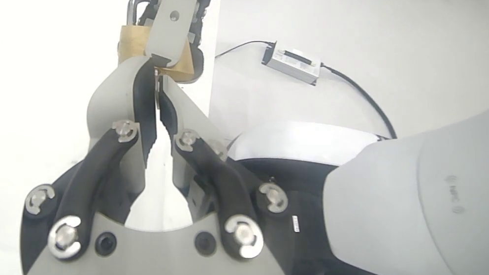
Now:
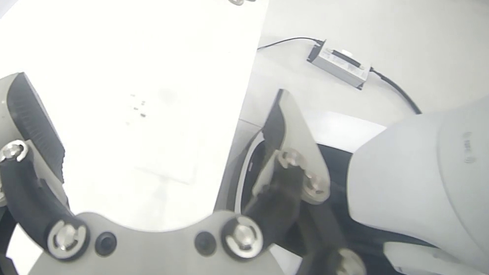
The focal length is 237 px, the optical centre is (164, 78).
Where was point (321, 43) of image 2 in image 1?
[272, 45]
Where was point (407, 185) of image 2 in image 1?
[392, 230]
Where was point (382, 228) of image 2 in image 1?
[369, 270]
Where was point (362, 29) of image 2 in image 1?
[308, 26]
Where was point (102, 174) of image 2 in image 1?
out of view
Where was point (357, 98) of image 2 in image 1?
[313, 95]
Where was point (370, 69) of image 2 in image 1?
[321, 64]
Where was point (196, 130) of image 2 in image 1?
[156, 193]
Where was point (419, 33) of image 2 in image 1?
[358, 23]
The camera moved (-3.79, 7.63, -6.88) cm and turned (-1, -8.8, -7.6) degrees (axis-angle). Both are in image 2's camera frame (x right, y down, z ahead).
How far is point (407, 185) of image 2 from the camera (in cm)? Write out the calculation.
In image 1: (392, 230)
Lens distortion: too large to triangulate
Depth ≈ 29.2 cm
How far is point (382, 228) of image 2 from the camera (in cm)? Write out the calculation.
In image 1: (369, 270)
Lens distortion: too large to triangulate
Depth ≈ 32.6 cm
